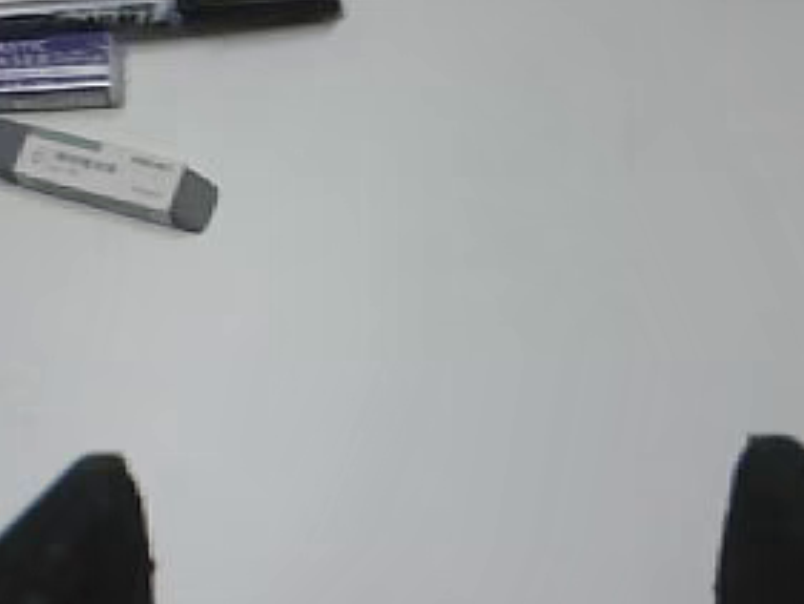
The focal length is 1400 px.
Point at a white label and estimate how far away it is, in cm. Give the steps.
Location: (98, 170)
Endpoints: (20, 148), (175, 190)
Size in the image = sqrt((175 - 20)^2 + (190 - 148)^2) = 161 px
Real size ≈ 4.5 cm
Depth = focal length * real size / size in the image = 1400 * 4.5 / 161 = 39.1 cm
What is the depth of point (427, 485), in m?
0.365
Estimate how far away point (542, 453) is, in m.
0.369
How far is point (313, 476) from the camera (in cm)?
36.4
